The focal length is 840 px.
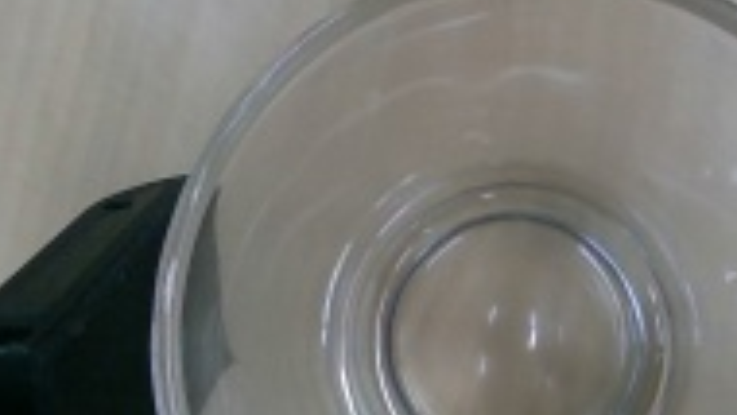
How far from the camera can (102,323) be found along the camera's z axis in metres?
0.078

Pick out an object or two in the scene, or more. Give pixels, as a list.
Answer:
- clear glass (533, 319)

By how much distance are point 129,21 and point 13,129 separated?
0.110ft

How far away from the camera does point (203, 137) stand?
0.178 metres

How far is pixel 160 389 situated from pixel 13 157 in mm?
114

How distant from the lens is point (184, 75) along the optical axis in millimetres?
181

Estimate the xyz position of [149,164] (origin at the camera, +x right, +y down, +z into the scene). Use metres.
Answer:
(-0.045, -0.009, 0.179)

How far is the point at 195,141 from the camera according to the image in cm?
17.8

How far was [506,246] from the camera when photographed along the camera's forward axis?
15.0cm

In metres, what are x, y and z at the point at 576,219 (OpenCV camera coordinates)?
(0.035, 0.002, 0.140)

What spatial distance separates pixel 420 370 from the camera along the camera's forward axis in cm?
14.9

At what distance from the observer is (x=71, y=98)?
0.603ft

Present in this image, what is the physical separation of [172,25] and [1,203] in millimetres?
51

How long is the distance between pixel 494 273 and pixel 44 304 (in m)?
0.091

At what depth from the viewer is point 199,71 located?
18.1 centimetres
